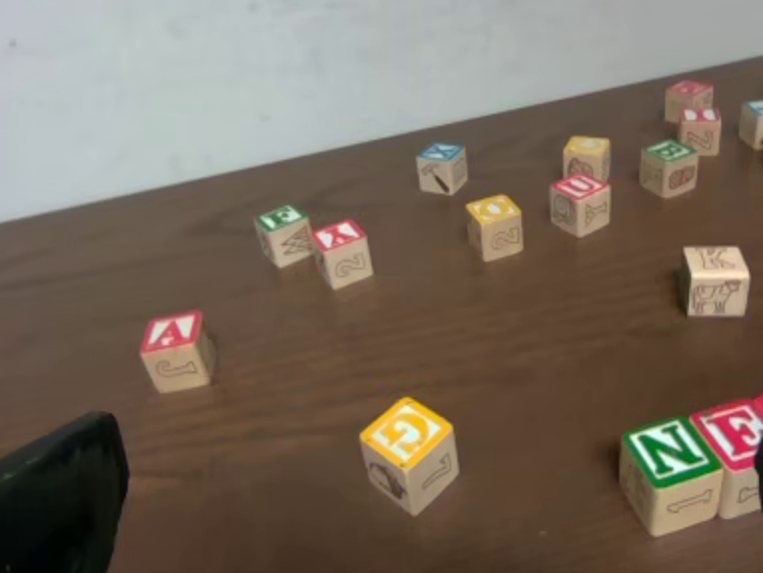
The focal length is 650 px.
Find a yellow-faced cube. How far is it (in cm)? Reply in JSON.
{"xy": [496, 230], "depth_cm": 42.3}
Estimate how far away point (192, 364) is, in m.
0.351
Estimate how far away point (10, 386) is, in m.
0.378
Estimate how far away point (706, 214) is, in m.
0.450
